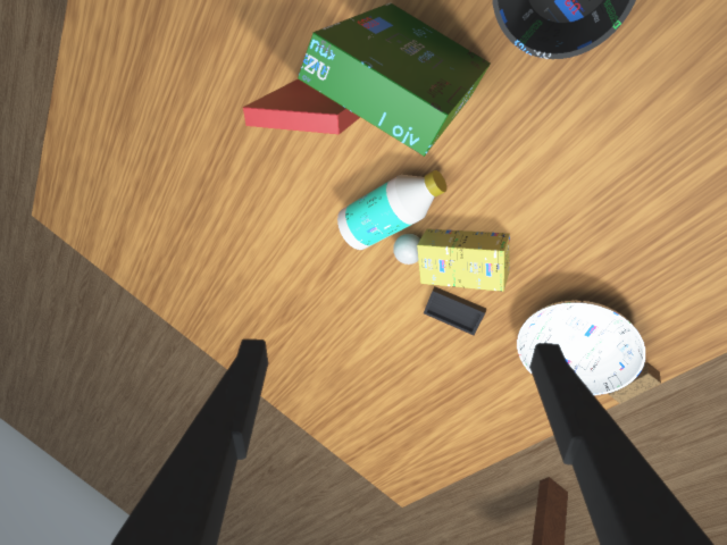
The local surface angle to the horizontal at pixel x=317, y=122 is 0 deg.
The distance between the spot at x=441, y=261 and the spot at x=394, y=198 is 10.8 centimeters.
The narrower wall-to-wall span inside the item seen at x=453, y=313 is 3.8 centimeters.
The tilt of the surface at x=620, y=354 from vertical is 49 deg.
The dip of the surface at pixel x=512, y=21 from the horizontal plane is 80 deg.
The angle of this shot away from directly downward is 40 deg.
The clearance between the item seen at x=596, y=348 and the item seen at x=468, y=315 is 5.7 centimeters.
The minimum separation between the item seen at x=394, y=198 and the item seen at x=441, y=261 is 2.5 centimeters.
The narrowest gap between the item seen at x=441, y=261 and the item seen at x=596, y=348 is 5.2 centimeters.
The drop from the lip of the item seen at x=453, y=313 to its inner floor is 0.8 centimeters.
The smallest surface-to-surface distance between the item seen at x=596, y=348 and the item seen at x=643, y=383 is 1.9 centimeters.
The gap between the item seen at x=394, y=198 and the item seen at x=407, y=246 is 1.3 centimeters.
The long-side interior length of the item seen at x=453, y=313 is 7.3 centimeters.
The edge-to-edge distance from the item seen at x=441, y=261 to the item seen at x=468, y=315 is 3.5 centimeters.
